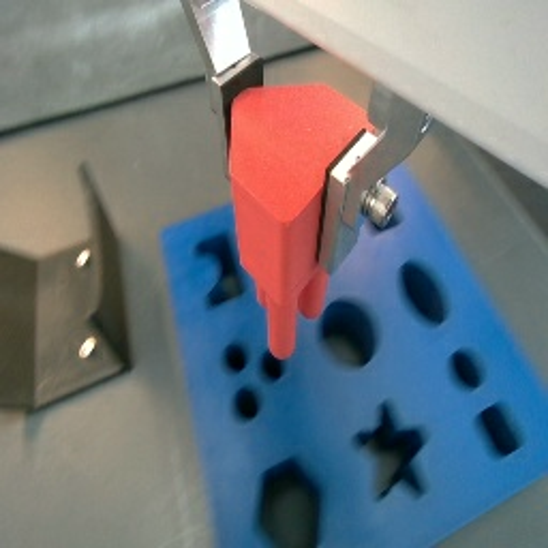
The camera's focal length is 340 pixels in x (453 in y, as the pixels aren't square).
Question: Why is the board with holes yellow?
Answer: It's blue, not yellow.

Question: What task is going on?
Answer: Inserting a shaped piece into a board

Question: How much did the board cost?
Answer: I can't tell its price from a photo.

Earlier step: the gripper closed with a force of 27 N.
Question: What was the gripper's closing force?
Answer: 27 N

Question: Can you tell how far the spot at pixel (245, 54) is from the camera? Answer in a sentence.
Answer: In camera coordinates, the spot at pixel (245, 54) has a depth of 13.9 centimeters.

